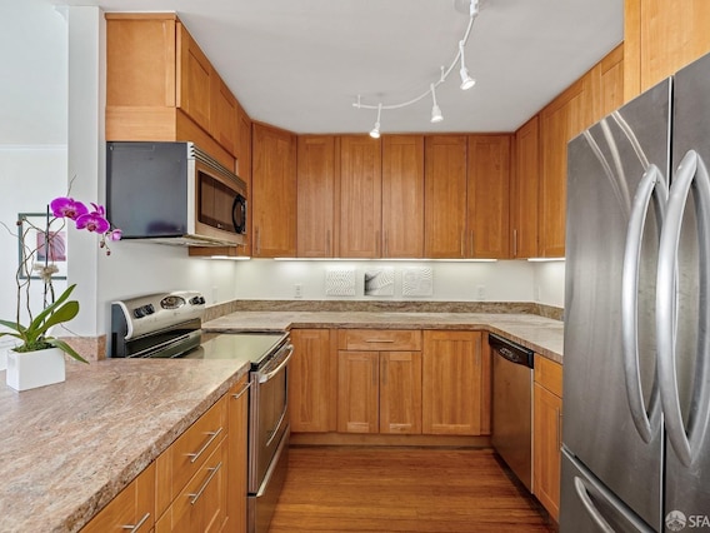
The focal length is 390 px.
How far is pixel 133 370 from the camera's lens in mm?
1424

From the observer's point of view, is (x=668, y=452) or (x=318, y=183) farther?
(x=318, y=183)

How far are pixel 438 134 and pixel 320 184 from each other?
40.5 inches

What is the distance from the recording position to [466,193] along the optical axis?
123 inches

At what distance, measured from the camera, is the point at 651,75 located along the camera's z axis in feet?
3.47

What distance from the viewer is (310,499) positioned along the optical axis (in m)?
2.17

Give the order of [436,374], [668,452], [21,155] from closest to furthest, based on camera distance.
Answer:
1. [668,452]
2. [436,374]
3. [21,155]

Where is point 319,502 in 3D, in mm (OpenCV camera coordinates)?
(-200, 1313, 2148)

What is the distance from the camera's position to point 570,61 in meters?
2.04

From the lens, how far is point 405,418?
2.80m

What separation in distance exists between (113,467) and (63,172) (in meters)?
4.08

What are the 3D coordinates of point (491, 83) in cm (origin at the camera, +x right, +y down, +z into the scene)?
(80, -107, 227)

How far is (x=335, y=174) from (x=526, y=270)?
1855 mm

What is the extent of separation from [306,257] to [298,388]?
103cm

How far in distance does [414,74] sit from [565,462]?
6.41ft

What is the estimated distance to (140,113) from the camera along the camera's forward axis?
165cm

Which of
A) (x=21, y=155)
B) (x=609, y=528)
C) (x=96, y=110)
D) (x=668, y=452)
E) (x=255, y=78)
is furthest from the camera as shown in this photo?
(x=21, y=155)

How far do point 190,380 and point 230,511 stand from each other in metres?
0.56

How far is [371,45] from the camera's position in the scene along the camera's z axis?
1879mm

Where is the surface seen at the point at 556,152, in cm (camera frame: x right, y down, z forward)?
(128, -73, 247)

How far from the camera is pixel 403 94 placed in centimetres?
240

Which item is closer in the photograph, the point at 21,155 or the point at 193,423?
the point at 193,423

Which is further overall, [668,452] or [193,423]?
[193,423]
